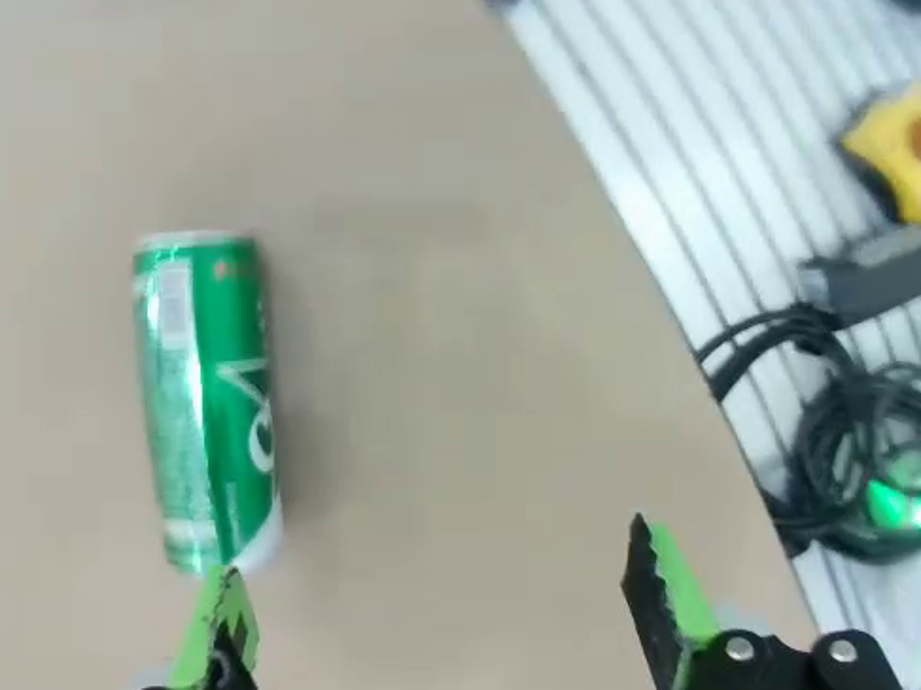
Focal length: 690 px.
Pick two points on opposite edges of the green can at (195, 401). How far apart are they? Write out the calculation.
Physical size ≈ 5.1 cm
Endpoints: (143, 407), (269, 395)
Size in pixels = sqrt((269 - 143)^2 + (407 - 395)^2) = 127 px
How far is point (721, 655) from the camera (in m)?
0.093
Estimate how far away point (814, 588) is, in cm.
44.5
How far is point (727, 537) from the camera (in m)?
0.308
